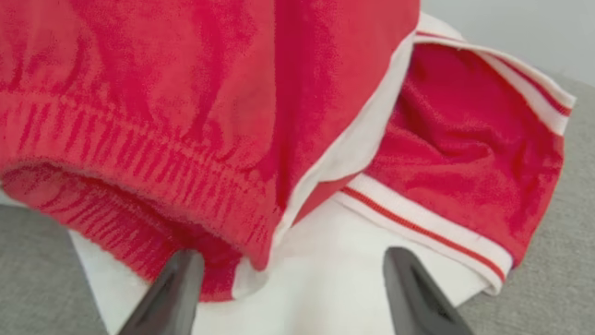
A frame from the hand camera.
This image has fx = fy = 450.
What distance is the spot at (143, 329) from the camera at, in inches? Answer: 3.0 in or so.
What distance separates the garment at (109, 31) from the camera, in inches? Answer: The garment at (109, 31) sits about 4.0 in away.
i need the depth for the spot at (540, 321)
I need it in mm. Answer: Estimated at 161 mm.
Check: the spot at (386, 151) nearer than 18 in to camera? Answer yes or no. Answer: Yes
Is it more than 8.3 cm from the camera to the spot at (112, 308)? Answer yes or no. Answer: Yes
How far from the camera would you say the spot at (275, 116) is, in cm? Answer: Somewhere near 11.7 cm.
